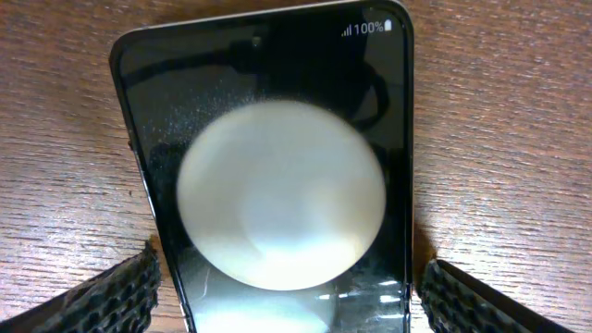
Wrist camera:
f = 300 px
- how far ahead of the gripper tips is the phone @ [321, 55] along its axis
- ~0.9 centimeters
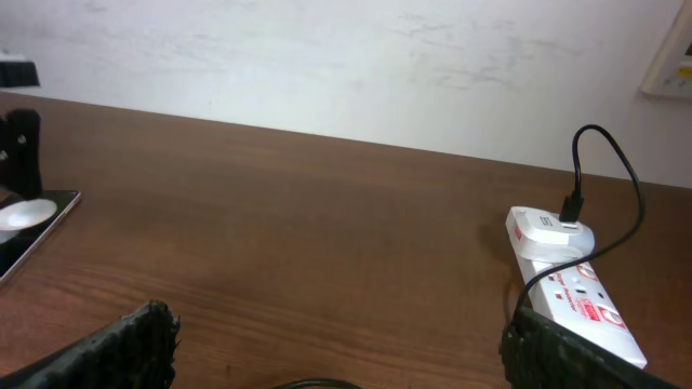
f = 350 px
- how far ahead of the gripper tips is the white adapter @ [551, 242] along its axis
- ~21.4 centimeters
